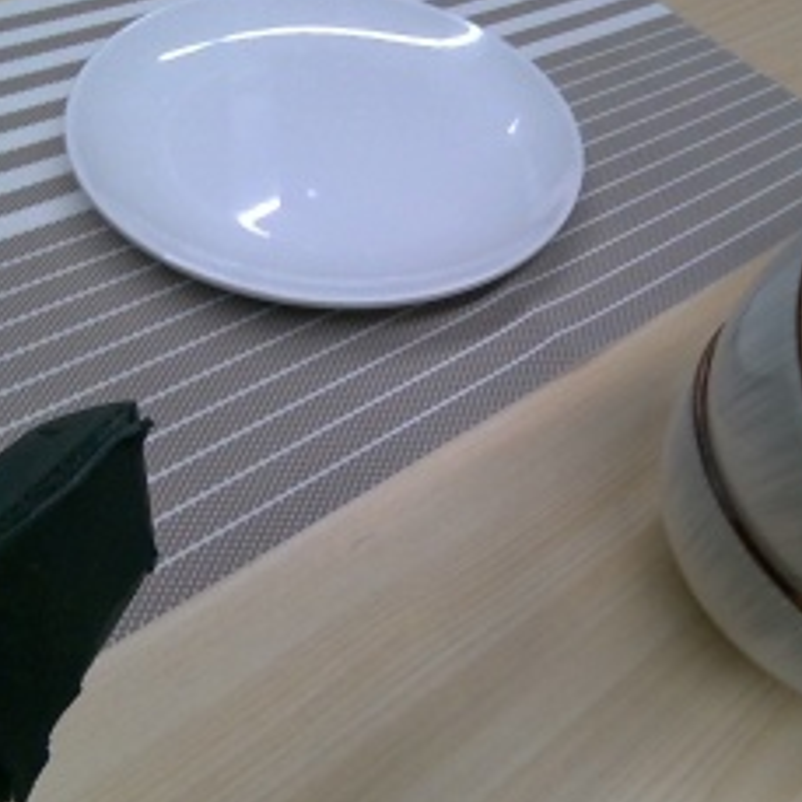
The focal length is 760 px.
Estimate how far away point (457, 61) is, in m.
0.346
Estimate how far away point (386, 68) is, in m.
0.342
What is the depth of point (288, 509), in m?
0.221
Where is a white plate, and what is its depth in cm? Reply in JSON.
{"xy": [327, 145], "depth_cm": 30.8}
